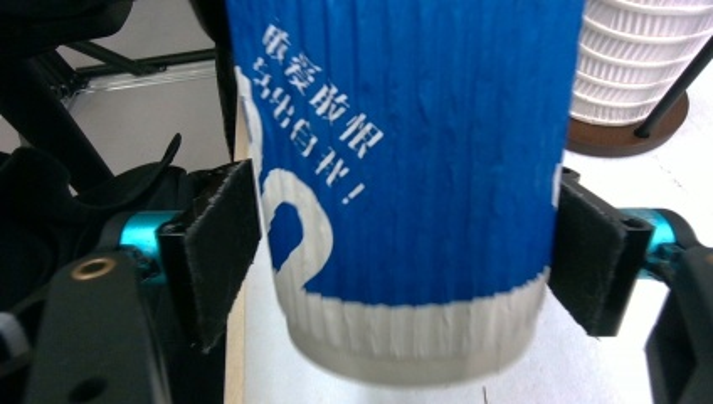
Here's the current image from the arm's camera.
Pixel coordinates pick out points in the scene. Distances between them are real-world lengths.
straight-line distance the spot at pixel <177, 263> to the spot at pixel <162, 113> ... 1523 millimetres
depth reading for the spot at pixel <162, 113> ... 1380 millimetres
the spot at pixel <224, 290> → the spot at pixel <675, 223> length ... 102 millimetres
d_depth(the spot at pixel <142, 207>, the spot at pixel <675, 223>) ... 284 millimetres
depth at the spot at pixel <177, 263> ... 73 millimetres
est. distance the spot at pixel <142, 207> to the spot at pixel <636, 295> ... 400 millimetres
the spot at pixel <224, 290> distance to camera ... 86 millimetres
